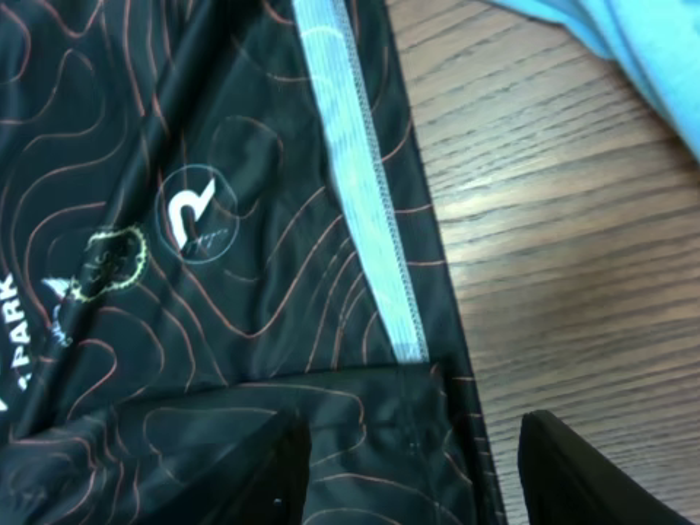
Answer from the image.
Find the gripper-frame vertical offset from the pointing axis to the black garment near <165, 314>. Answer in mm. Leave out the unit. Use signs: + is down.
45
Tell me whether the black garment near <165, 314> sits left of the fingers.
yes
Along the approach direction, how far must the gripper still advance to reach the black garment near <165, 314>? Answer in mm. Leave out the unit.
121
